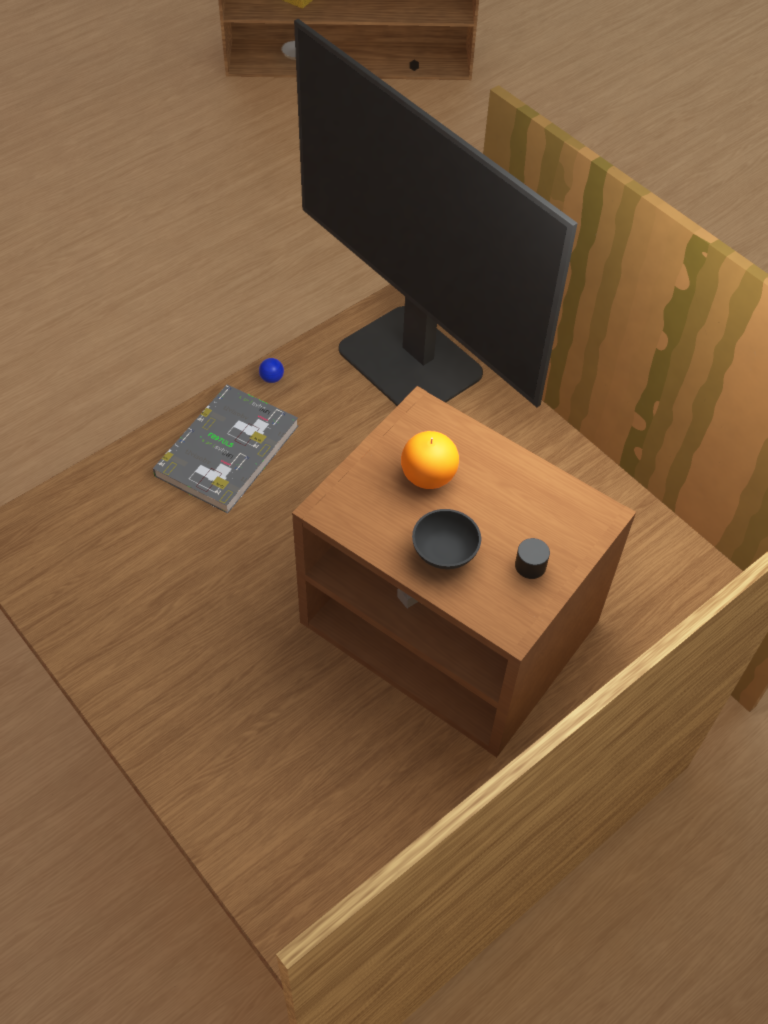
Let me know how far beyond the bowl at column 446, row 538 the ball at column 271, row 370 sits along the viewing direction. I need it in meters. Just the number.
0.49
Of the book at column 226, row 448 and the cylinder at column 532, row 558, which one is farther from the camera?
book
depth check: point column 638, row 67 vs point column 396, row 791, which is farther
point column 638, row 67
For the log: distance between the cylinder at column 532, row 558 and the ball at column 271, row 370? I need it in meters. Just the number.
0.72
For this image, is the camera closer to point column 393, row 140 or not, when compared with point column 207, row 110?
Yes
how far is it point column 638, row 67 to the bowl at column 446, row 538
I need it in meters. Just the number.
2.67
